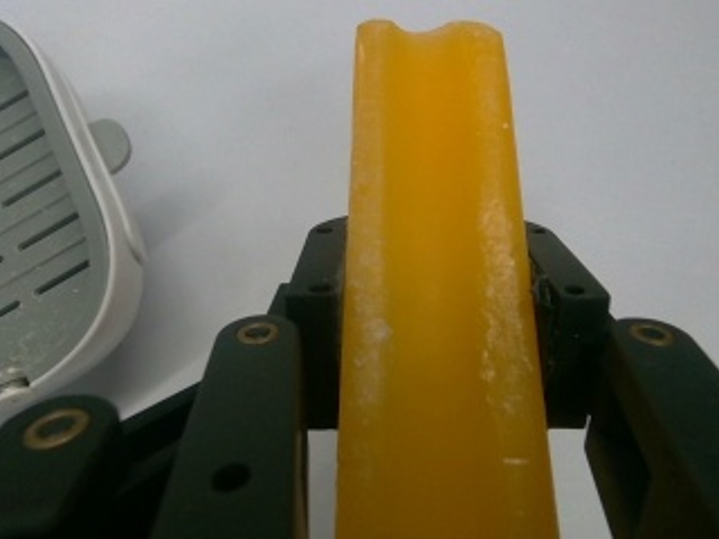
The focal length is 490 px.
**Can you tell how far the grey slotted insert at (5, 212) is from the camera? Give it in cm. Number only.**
16.7

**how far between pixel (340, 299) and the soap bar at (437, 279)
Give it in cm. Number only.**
1.7

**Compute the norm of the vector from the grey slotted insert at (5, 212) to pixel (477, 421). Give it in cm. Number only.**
16.8

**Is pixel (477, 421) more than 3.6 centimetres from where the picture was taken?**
yes

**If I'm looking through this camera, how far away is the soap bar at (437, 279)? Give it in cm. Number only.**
8.3

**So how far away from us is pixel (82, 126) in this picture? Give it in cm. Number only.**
16.0

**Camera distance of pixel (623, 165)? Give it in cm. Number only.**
22.9

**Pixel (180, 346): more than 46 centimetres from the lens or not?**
no

